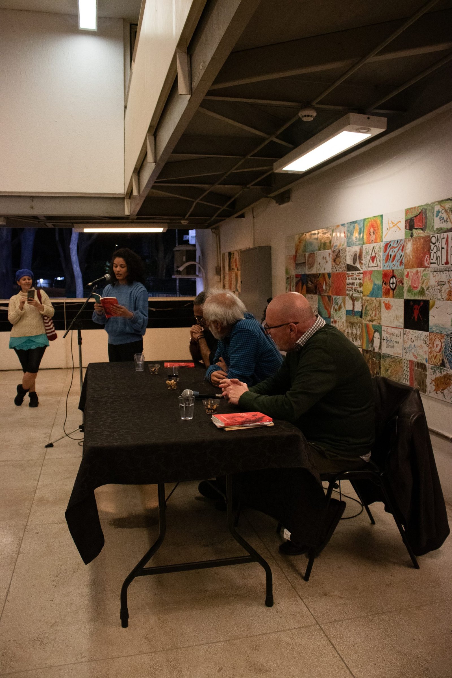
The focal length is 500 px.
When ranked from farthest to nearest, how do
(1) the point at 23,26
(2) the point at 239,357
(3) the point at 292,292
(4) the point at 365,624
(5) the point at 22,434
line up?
(1) the point at 23,26
(5) the point at 22,434
(2) the point at 239,357
(3) the point at 292,292
(4) the point at 365,624

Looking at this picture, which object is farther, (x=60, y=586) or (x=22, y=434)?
(x=22, y=434)

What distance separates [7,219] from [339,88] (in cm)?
615

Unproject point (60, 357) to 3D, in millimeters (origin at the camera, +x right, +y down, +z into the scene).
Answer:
(-2980, 338, 8922)

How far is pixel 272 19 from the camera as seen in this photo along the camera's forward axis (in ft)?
7.73

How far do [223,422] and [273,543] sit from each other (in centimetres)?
102

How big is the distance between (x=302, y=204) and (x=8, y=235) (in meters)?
10.4

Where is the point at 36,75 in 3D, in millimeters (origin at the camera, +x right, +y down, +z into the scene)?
(-2322, -3227, 6070)

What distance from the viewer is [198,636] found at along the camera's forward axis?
210 centimetres

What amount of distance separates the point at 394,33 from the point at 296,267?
3.18 meters

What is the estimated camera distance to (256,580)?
2.51m

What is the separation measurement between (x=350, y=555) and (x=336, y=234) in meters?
2.87

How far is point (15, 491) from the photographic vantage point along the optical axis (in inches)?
143

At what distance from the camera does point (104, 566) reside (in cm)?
263

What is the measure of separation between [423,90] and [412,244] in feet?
3.25

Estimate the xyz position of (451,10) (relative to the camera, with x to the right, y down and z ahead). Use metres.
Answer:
(1.15, -1.68, 2.54)

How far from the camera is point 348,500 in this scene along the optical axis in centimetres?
348

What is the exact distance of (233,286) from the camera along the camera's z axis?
788 centimetres

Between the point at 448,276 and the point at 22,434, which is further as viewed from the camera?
the point at 22,434

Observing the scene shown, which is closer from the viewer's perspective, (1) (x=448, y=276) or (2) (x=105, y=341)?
(1) (x=448, y=276)

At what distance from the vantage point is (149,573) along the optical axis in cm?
230

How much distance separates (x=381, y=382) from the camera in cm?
273

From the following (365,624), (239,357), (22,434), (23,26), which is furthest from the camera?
(23,26)
